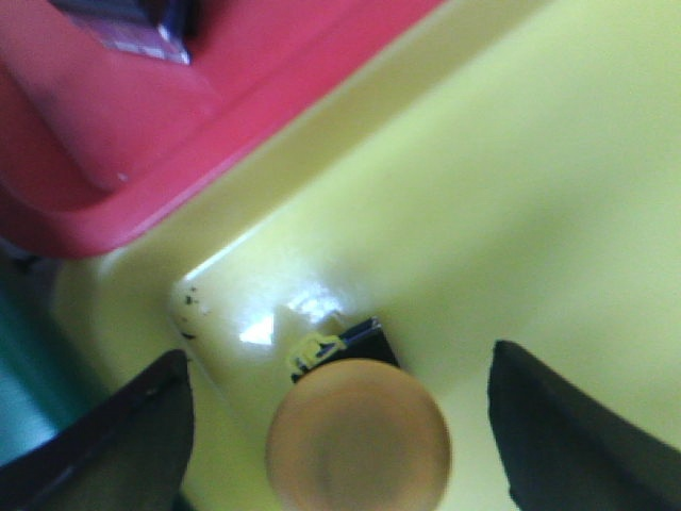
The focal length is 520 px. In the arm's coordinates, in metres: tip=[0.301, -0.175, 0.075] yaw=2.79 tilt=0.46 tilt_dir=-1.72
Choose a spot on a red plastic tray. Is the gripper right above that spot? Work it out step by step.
Red plastic tray: pixel (112, 135)
Spot straight below the gripper: (350, 386)
Error right in the image ≈ -0.089 m
Error up in the image ≈ 0.078 m
Image right, in the arm's axes = (cos(yaw), sin(yaw)) = (cos(2.79), sin(2.79)) = (-0.939, 0.344)
Image up, in the arm's axes = (-sin(yaw), cos(yaw)) = (-0.344, -0.939)
Move = error right × image right + error up × image up = -0.089 × (-0.939, 0.344) + 0.078 × (-0.344, -0.939) = (0.057, -0.104) m
New position = tip + move = (0.301, -0.175) + (0.057, -0.104) = (0.358, -0.279) m
Distance to move = √(0.057² + (-0.104)²) = 0.119 m
Lined up (within 0.02 m)? 0.119 ≥ 0.02, so no
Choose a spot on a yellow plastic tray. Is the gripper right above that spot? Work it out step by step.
Yellow plastic tray: pixel (481, 192)
Spot straight below the gripper: (350, 386)
Error right in the image ≈ 0.040 m
Error up in the image ≈ 0.054 m
Image right, in the arm's axes = (cos(yaw), sin(yaw)) = (cos(2.79), sin(2.79)) = (-0.939, 0.344)
Image up, in the arm's axes = (-sin(yaw), cos(yaw)) = (-0.344, -0.939)
Move = error right × image right + error up × image up = 0.040 × (-0.939, 0.344) + 0.054 × (-0.344, -0.939) = (-0.056, -0.037) m
New position = tip + move = (0.301, -0.175) + (-0.056, -0.037) = (0.245, -0.212) m
Distance to move = √((-0.056)² + (-0.037)²) = 0.067 m
Lined up (within 0.02 m)? 0.067 ≥ 0.02, so no
